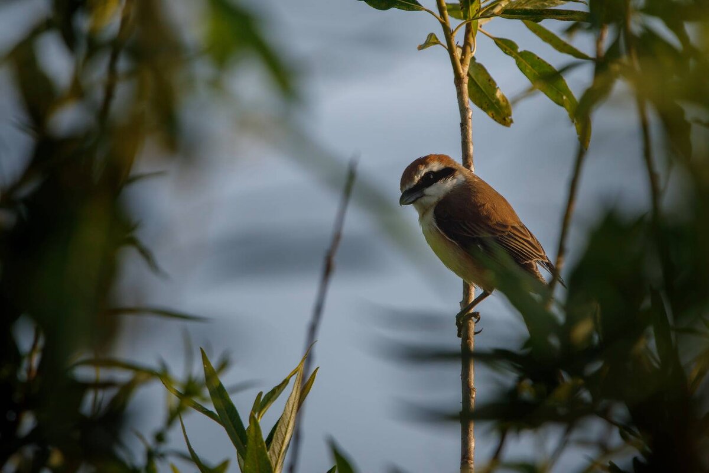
A ruler laid along the green leaf at (546, 83) would read about 7.9 cm.
The distance of the leaf with pale midrib at (554, 40) from the green leaf at (546, 83) is about 3.2 cm.
